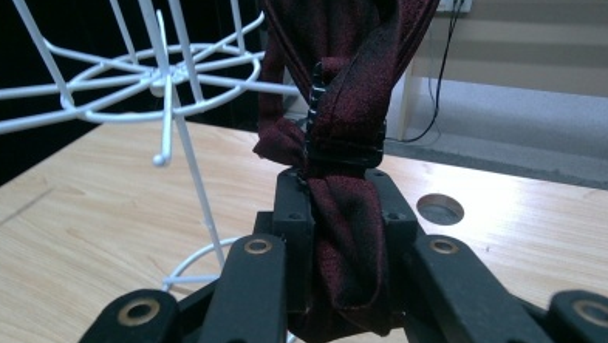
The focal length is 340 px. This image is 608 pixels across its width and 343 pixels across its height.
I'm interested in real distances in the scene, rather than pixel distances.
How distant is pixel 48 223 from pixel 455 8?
1.391m

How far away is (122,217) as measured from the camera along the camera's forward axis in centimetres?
38.8

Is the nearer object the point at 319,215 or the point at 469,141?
the point at 319,215

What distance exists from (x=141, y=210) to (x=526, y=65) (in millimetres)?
1459

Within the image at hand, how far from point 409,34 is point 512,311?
6.6 cm

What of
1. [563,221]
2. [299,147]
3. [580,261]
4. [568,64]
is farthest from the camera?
[568,64]

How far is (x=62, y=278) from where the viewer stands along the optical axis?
324 mm

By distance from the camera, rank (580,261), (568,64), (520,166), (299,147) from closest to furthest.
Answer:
(299,147) < (580,261) < (568,64) < (520,166)

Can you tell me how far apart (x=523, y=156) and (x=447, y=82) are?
52.2 cm

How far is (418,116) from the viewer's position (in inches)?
65.45

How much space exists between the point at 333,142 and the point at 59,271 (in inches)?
14.47

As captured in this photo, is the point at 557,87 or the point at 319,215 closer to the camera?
the point at 319,215

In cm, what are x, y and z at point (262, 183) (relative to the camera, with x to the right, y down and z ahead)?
(-5.3, 1.5, 42.5)

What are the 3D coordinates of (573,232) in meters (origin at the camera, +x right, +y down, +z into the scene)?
(0.270, 0.061, 0.333)

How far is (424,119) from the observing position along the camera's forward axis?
166.6 cm

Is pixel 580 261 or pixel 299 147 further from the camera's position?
pixel 580 261

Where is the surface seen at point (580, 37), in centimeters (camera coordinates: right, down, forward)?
(98.0, -47.4, 119.0)

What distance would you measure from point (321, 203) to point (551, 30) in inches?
59.58

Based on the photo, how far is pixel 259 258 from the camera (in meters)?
0.068

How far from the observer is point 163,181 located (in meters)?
0.438

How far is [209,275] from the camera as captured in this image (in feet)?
1.029

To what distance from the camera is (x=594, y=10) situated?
1.130 metres

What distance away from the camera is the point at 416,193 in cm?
39.2
